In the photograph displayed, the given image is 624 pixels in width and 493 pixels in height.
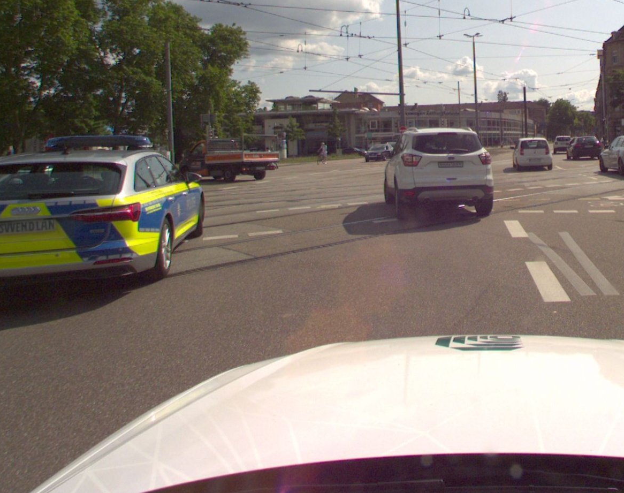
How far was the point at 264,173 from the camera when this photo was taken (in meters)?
25.7

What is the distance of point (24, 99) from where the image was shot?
5076cm

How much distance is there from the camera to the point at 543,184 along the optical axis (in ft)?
47.4

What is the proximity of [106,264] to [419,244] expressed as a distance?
144 inches

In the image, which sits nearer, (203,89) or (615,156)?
(615,156)

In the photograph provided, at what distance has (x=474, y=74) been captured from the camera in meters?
57.9

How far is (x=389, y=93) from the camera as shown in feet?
132

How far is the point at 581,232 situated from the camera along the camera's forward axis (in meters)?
7.23

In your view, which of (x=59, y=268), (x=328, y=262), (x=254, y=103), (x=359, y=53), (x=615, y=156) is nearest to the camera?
(x=59, y=268)

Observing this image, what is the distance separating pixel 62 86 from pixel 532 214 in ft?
166

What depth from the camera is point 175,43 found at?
2222 inches

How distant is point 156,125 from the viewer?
217 feet

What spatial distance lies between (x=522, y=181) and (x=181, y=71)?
4738 cm

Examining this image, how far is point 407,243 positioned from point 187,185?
332 centimetres

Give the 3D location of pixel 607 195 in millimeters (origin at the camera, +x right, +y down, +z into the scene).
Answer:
(6836, -1005, 10974)

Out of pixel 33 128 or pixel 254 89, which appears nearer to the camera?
pixel 33 128

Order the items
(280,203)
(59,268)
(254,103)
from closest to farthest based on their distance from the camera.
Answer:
(59,268)
(280,203)
(254,103)

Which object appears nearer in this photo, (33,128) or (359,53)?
(359,53)

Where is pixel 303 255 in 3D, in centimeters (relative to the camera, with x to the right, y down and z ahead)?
(-5, 10, 725)

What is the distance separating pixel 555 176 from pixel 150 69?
4597 cm

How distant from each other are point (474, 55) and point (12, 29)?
4287 centimetres

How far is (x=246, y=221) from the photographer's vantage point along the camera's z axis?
1107 cm

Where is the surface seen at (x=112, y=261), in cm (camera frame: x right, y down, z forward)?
(-167, 7, 554)
